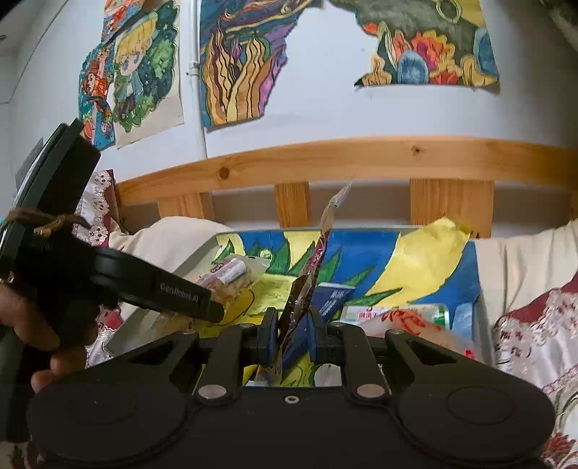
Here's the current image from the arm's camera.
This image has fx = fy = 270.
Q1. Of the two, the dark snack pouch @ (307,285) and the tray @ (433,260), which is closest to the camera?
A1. dark snack pouch

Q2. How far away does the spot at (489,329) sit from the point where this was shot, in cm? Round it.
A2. 15

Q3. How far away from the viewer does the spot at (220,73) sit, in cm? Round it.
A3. 41

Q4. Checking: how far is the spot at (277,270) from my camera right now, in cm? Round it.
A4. 34

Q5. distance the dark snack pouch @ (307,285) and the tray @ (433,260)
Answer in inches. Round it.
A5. 7

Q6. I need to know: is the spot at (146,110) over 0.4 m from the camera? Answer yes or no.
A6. yes

